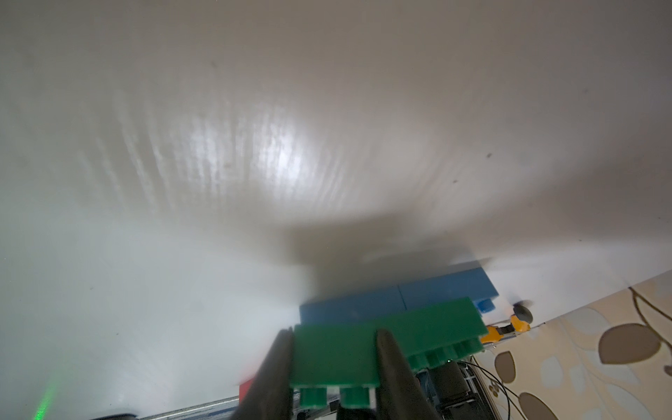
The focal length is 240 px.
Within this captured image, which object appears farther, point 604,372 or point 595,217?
point 604,372

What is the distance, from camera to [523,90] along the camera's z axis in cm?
6.2

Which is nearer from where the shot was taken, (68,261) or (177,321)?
(68,261)

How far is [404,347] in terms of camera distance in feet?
0.37

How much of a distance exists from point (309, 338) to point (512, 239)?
0.13 m

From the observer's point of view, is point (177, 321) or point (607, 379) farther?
point (607, 379)

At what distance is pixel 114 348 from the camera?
0.402ft

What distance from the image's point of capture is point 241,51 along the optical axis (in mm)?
42

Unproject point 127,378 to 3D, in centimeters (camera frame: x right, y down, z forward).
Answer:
(-14.7, 11.2, 16.5)

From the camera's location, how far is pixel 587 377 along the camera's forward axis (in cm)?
50.7

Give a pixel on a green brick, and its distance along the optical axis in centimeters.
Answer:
[334, 355], 8.1 centimeters

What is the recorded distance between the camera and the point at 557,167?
91 mm

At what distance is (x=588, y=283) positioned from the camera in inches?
11.90

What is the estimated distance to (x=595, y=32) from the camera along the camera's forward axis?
0.06m

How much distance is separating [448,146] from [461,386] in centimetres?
53.5

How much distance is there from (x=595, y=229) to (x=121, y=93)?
24.3 cm

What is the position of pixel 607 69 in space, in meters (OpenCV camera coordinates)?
(0.073, -0.035, 0.063)

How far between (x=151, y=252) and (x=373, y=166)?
7.6 cm
